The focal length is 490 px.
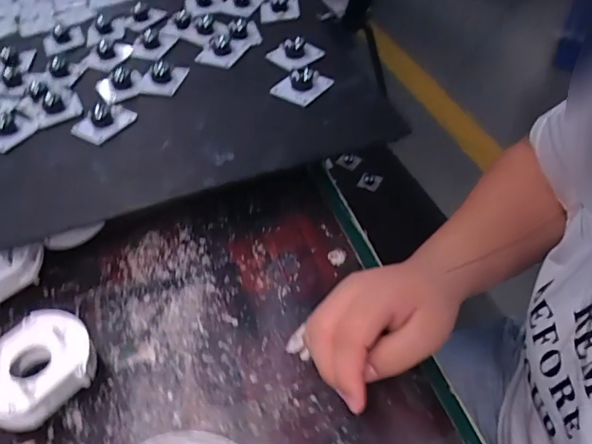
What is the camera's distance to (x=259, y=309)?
1.182ft

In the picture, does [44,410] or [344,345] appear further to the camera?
[44,410]

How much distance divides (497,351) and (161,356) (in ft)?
1.136

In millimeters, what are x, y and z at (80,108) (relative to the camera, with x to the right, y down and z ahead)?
(-203, -107, 455)

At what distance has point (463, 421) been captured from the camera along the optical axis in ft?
0.988

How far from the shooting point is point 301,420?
12.12 inches

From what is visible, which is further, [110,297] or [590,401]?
[110,297]

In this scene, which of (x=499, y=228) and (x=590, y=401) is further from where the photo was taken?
(x=499, y=228)

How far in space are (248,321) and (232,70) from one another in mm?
267

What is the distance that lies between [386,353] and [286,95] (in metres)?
0.258

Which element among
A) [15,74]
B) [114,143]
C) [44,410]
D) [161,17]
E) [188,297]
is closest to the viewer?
[44,410]

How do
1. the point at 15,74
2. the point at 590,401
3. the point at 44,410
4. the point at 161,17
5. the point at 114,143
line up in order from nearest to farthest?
1. the point at 590,401
2. the point at 44,410
3. the point at 114,143
4. the point at 15,74
5. the point at 161,17

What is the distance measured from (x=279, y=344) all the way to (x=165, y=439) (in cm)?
9.4

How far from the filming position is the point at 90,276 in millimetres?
392

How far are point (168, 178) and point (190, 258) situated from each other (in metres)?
0.067

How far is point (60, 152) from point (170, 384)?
220 mm

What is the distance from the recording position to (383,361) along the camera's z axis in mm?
278

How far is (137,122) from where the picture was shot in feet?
1.413

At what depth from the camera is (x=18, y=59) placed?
53.5 centimetres

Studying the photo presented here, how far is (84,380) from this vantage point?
0.314 m

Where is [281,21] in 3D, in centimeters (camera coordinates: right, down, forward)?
(-1.7, -22.9, 55.4)

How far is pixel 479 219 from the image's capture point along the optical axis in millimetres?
379

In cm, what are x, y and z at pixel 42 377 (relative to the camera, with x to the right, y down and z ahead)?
(-15.8, 9.7, 30.4)
